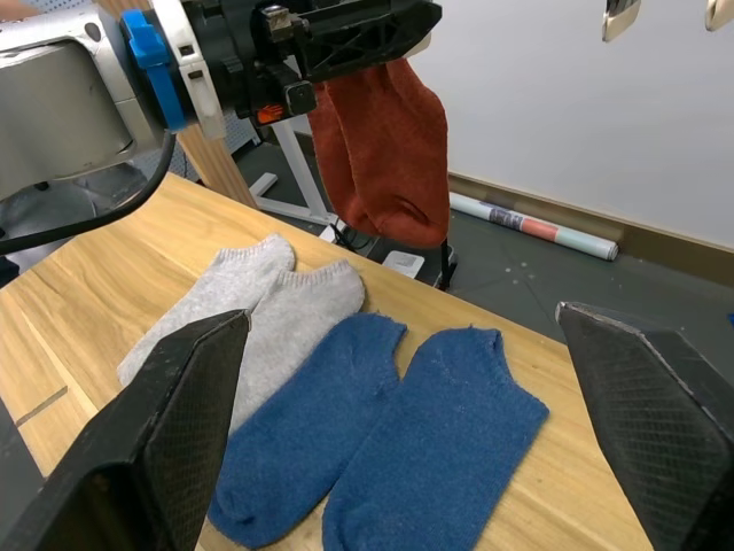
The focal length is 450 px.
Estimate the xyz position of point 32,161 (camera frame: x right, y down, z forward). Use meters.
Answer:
(-0.133, -0.044, 0.176)

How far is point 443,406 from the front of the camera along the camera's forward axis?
11.71 inches

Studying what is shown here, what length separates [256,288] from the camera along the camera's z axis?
0.41m

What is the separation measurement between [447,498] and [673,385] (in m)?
0.23

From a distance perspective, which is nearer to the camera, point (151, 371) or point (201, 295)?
point (151, 371)

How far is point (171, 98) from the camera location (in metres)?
0.19

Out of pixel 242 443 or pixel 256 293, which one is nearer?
pixel 242 443

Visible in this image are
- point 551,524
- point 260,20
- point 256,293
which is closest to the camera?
point 260,20

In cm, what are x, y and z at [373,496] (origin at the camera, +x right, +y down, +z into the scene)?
(0.4, 13.3, 26.6)

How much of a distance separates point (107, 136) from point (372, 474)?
0.23 metres

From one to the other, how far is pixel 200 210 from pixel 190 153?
0.07m

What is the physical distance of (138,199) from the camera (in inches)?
8.34

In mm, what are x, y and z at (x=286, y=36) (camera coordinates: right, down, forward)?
(-33, -98, 185)

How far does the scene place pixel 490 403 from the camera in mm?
292

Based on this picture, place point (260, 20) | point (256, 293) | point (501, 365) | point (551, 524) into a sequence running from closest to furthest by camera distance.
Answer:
point (260, 20), point (551, 524), point (501, 365), point (256, 293)

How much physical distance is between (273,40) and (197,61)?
0.105ft

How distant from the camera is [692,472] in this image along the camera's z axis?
62 mm

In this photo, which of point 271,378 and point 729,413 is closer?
point 729,413

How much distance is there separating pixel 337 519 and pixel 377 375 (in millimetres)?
99

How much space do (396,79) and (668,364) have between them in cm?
22.8

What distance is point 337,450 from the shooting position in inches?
11.61

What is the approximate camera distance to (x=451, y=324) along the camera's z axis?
34.3 centimetres

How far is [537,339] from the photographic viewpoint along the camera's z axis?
12.42 inches
